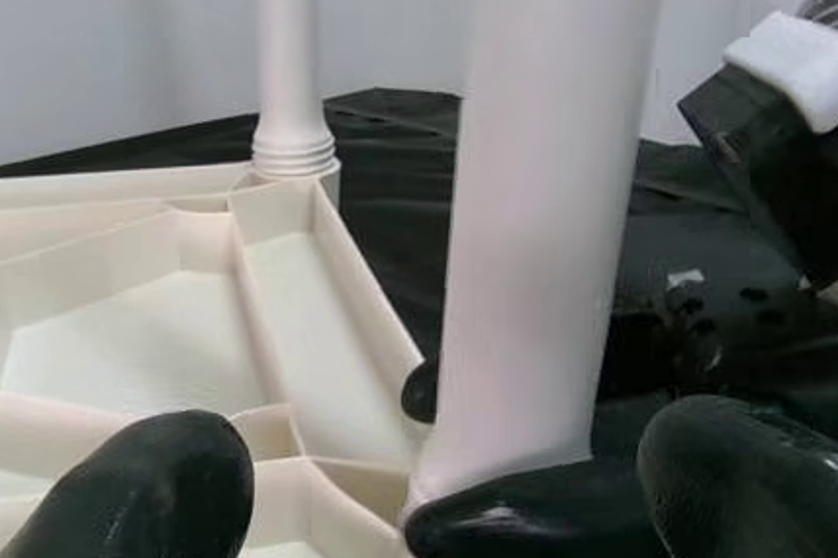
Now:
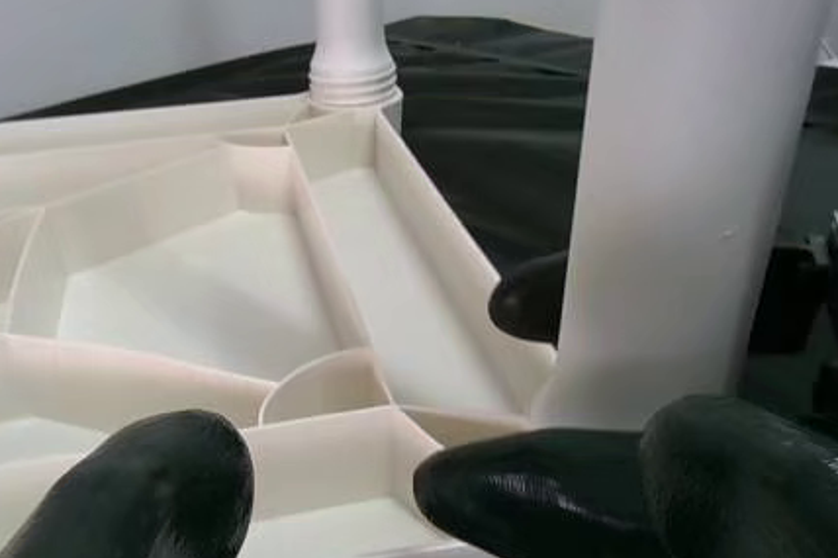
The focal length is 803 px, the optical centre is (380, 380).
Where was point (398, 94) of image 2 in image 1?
[336, 166]
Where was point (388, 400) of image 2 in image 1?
[300, 452]
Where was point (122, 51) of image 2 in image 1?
[84, 115]
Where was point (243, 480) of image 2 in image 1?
on the gripper
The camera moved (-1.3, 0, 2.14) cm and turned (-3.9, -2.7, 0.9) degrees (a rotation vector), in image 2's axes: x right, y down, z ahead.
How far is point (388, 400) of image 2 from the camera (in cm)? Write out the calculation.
In image 1: (300, 452)
Lens distortion: small
With the camera's turn undone = (300, 452) rotated by (3.9, 2.7, -0.9) degrees = (339, 398)
Parallax in x = 339 - 388 = -49 px
Pixels from centre = 339 - 380 = -41 px
Depth = (focal length · move right - pixels from centre · move ahead) / parallax = (803 · (-1.3) - (-41) · 2.14) / (-49) = (-1043.9 - (-87.74)) / (-49) = -956.16 / (-49) = 19.5 cm
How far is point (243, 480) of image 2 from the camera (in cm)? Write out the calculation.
In image 1: it moves with the camera, so can't triangulate
Estimated depth ≈ 9.6 cm
